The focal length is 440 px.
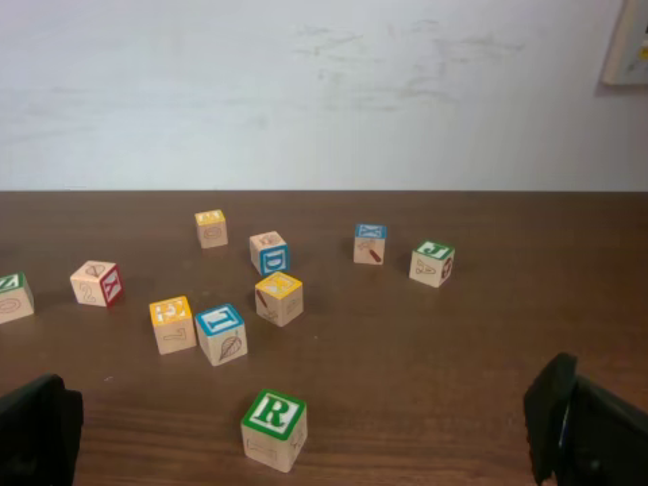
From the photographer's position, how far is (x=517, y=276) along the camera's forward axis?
1.459 ft

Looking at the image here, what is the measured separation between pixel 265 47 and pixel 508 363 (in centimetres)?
43.6

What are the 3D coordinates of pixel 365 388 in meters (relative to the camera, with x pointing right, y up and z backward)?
(0.029, -0.103, -0.316)

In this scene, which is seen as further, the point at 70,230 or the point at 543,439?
the point at 70,230

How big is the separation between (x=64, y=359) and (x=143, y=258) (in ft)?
0.505

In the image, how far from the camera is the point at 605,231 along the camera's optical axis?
0.529m

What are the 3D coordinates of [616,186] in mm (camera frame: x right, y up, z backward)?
(394, 76, -628)

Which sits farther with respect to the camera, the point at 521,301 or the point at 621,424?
the point at 521,301

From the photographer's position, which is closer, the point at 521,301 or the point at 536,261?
the point at 521,301

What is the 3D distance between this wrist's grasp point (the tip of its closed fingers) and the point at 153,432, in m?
0.228

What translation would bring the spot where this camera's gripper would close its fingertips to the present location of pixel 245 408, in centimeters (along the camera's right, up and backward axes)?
(-4.6, -7.9, -20.2)

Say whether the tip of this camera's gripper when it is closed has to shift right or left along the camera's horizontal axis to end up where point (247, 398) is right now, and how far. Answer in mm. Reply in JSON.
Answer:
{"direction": "left", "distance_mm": 45}

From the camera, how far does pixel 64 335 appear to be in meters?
0.353

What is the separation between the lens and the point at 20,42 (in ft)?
1.709

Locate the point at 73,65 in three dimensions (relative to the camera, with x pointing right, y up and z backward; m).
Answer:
(-0.325, 0.231, -0.536)

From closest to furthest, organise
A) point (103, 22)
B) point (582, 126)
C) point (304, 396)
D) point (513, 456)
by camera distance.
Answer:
point (513, 456)
point (304, 396)
point (103, 22)
point (582, 126)

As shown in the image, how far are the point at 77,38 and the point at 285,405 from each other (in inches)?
20.67

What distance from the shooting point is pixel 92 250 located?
476mm

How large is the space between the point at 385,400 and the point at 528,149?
43.6 cm

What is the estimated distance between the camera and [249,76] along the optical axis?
21.60 inches

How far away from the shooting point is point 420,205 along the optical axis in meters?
0.583

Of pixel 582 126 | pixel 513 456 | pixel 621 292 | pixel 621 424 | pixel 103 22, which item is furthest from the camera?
pixel 582 126

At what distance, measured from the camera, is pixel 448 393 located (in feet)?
1.032

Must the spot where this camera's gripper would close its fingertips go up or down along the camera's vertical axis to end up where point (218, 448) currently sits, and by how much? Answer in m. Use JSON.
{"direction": "down", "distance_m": 0.095}

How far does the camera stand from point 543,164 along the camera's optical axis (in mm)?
612

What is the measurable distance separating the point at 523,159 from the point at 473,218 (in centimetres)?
12.6

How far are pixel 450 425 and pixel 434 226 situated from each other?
28.4 centimetres
